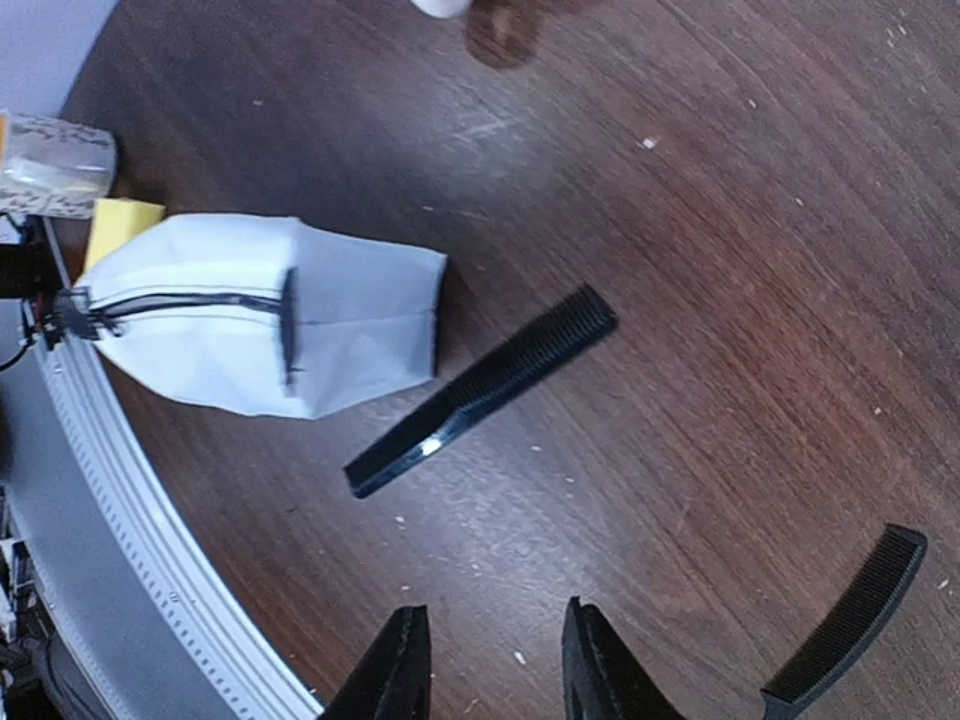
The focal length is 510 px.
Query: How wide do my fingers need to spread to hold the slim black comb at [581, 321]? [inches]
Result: Roughly 0.9 in.
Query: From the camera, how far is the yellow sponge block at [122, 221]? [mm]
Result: That's 309 mm.
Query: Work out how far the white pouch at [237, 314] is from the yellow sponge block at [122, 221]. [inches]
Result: The distance is about 9.4 in.
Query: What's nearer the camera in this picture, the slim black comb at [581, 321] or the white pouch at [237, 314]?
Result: The white pouch is nearer.
